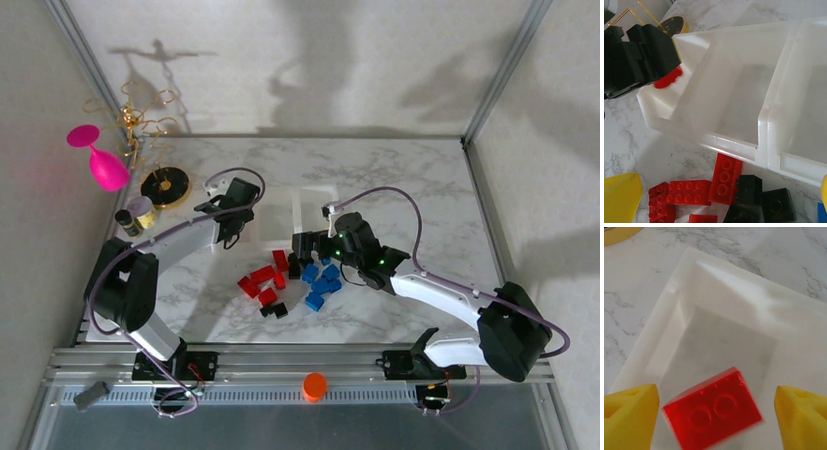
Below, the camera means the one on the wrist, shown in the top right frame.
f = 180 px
Query: Fingertips: closer than 5.7 cm to the containers at pixel x=767, y=135?
Result: no
